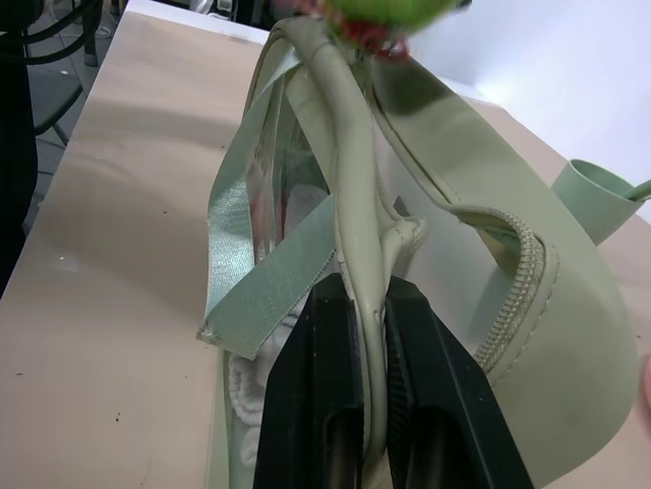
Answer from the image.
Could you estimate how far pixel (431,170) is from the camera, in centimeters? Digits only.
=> 12.5
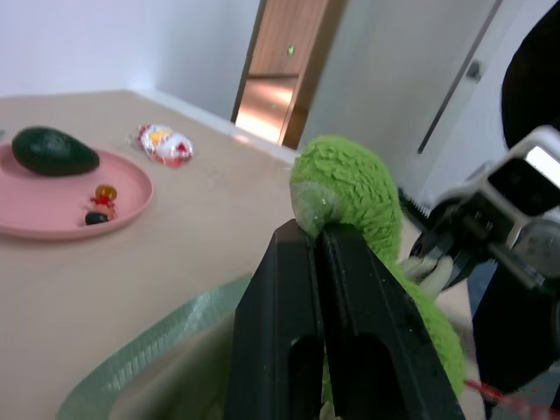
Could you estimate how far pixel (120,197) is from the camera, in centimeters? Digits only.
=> 39.9
